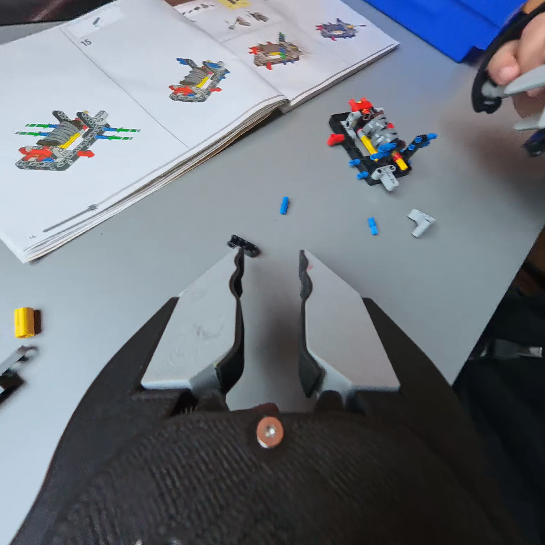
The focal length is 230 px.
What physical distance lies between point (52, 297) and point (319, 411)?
0.559 feet

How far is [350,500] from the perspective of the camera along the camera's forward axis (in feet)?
0.134

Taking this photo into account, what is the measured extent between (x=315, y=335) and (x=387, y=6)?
571mm

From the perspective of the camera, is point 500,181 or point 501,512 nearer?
point 501,512

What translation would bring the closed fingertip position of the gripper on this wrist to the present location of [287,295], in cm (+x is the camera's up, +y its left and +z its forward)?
(-3.2, -1.1, 1.9)

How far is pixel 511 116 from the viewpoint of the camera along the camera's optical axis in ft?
1.111

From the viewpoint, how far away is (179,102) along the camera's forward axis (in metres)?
0.213

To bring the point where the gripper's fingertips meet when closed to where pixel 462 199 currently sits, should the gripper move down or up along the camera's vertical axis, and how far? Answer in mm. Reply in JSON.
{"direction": "up", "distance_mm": 64}

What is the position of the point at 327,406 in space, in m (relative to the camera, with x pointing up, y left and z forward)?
(-0.034, -0.014, 0.058)

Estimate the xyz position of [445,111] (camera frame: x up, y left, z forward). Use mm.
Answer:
(216, -233, 307)

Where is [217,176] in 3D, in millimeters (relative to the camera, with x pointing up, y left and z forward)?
(83, 48, 198)

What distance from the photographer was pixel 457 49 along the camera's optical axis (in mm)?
357

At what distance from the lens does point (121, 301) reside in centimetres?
14.8

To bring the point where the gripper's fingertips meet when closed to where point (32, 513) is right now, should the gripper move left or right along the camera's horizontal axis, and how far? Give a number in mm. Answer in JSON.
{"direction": "left", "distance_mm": 44}

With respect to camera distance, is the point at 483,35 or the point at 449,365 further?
the point at 483,35

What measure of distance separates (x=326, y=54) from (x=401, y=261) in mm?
286

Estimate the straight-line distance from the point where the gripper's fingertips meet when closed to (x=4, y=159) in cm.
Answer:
20.4

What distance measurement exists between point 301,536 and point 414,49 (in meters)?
0.552

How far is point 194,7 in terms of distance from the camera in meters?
0.273

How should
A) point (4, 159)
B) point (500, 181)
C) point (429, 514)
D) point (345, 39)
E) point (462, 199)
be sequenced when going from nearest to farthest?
point (429, 514) → point (4, 159) → point (462, 199) → point (500, 181) → point (345, 39)

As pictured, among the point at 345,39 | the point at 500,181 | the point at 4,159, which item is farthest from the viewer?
the point at 345,39

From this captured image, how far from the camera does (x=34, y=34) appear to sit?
209mm

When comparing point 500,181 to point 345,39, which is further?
point 345,39

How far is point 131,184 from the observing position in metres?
0.175

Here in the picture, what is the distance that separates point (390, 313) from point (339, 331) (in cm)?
12.7

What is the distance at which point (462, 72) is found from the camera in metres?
0.359

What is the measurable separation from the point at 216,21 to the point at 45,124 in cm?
23.2
